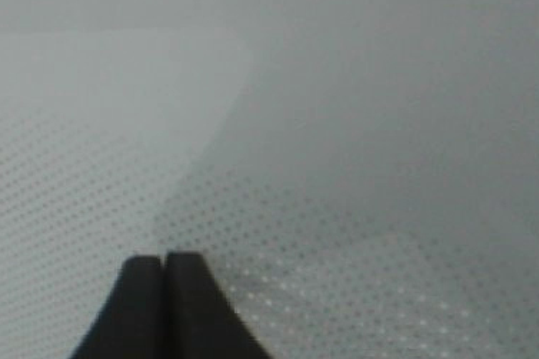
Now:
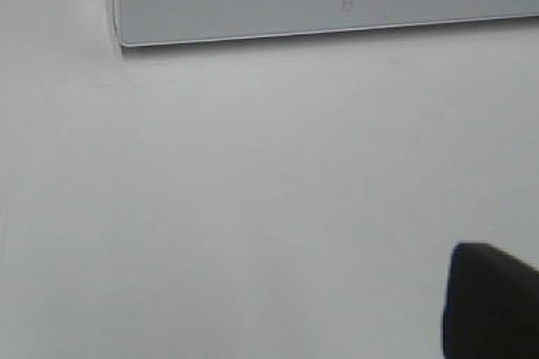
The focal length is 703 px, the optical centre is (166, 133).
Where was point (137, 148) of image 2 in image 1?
out of view
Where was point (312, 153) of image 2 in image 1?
out of view
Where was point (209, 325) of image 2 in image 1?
out of view
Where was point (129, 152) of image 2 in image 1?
out of view
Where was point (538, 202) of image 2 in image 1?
out of view
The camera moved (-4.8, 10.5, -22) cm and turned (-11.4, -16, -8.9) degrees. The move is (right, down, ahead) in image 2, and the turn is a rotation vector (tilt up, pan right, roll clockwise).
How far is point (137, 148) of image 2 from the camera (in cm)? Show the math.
In image 1: out of view, so can't triangulate
Depth ≈ 49.0 cm
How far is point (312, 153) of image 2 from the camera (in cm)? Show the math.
In image 1: out of view, so can't triangulate
Depth ≈ 48.8 cm
